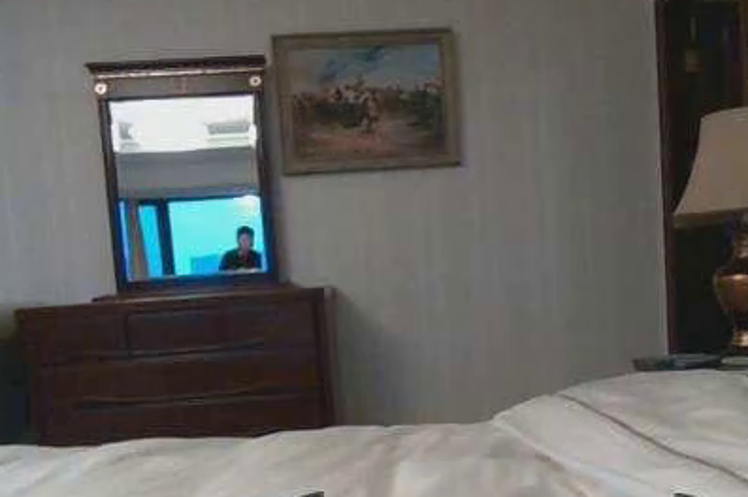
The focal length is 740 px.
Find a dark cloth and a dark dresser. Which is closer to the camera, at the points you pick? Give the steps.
Dark cloth: at (234, 262), depth ~ 324.9 cm
Dark dresser: at (230, 362), depth ~ 282.9 cm
Depths: 282.9 < 324.9
Closer to the camera: dark dresser
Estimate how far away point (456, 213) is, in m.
3.361
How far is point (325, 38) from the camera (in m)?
3.226
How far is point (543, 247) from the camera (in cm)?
341.6
